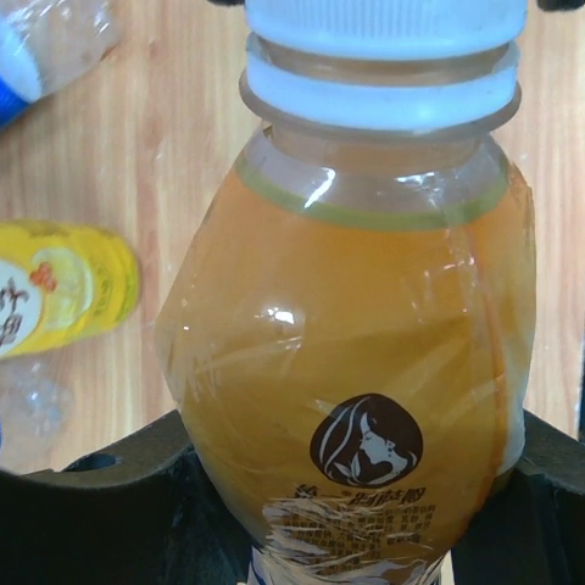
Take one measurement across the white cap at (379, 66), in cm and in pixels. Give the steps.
Physical size ≈ 3.1 cm
Opposite edges: (246, 66), (517, 66)
Size in pixels = 517 − 246 = 271 px
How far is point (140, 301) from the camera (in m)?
0.336
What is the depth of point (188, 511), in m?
0.068
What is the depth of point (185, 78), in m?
0.316
